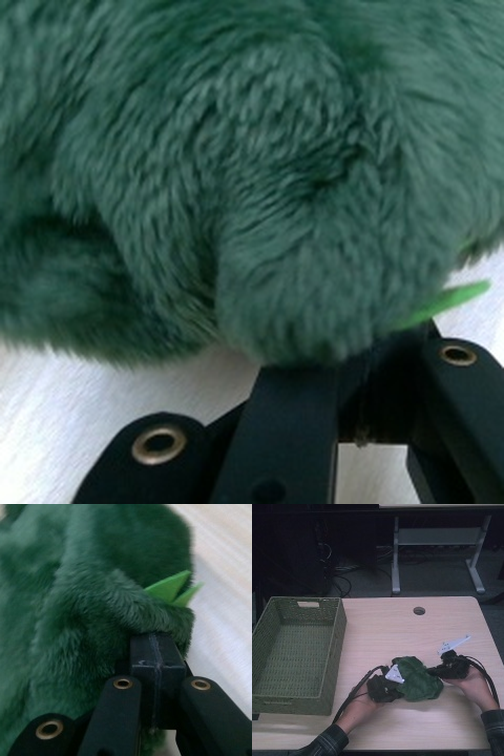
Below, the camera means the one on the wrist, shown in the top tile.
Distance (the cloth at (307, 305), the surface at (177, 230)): 2 centimetres
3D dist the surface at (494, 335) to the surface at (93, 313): 9 centimetres
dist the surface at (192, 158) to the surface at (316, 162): 2 centimetres
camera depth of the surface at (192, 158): 7 centimetres
